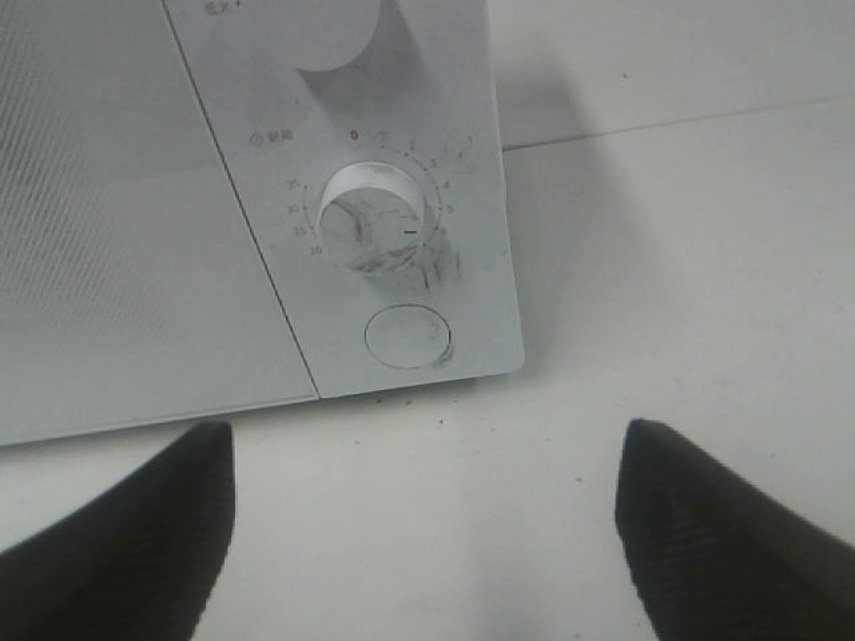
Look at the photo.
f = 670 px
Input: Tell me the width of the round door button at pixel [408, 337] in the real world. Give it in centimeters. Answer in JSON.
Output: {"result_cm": 3}
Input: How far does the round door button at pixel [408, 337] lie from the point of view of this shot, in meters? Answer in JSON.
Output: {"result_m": 0.27}
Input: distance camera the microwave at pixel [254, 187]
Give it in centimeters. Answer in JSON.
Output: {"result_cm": 23}
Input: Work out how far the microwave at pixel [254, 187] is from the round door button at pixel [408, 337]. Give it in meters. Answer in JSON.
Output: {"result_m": 0.09}
